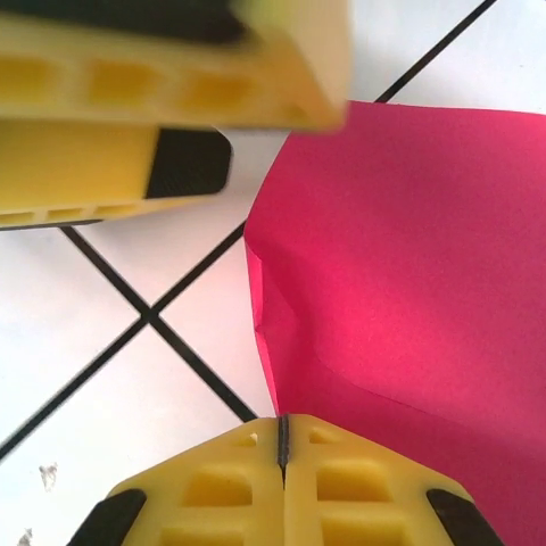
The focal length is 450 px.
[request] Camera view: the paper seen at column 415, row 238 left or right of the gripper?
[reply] right
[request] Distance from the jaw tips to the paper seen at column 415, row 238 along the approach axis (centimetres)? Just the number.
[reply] 6.0
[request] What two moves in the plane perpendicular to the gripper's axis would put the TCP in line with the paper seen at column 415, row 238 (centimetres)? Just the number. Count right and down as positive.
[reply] [4.1, -2.2]
